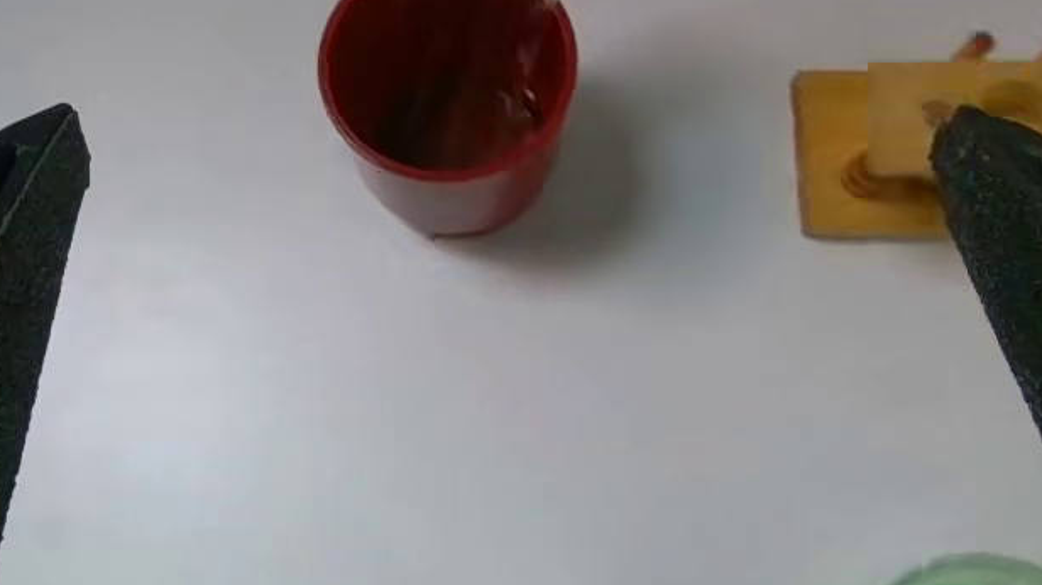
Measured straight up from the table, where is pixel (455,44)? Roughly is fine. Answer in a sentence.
It's 0.04 m up.
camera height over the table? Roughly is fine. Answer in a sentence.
It's 0.41 m up.
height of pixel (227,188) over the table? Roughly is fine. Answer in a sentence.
It's 0.00 m up.
